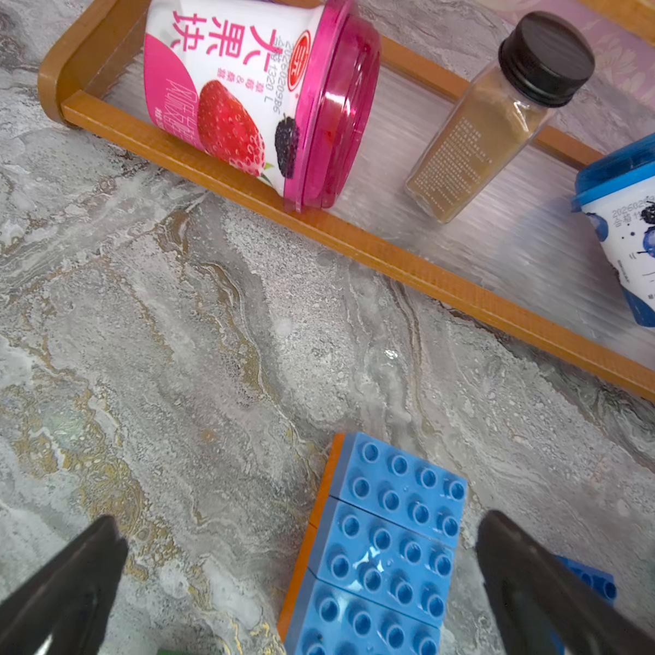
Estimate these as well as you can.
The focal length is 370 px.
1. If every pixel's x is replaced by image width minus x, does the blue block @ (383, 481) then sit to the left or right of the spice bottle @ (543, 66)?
right
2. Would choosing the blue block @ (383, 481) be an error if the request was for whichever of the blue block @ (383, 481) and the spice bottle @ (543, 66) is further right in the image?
yes
